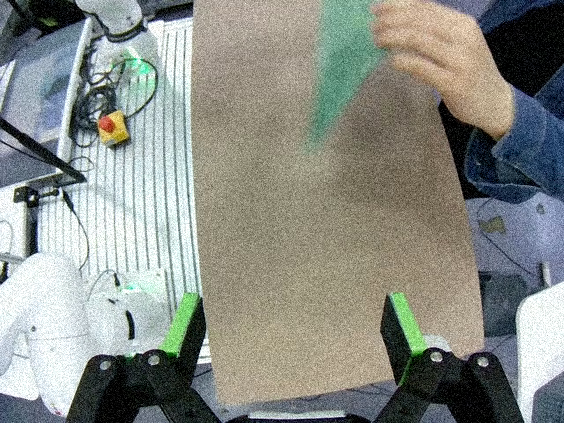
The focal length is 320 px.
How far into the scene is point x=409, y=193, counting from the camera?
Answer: About 0.661m.
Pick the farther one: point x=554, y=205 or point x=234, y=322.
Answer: I think point x=554, y=205.
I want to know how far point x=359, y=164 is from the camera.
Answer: I'd say 0.669m.
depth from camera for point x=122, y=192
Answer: Its depth is about 0.778m.
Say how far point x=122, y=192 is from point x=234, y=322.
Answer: It's about 0.469m.
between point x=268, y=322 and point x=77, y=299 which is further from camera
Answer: It would be point x=268, y=322.
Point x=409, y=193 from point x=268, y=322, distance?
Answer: About 0.402m, straight-line.
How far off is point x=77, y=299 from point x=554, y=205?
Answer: Close to 2.506m.
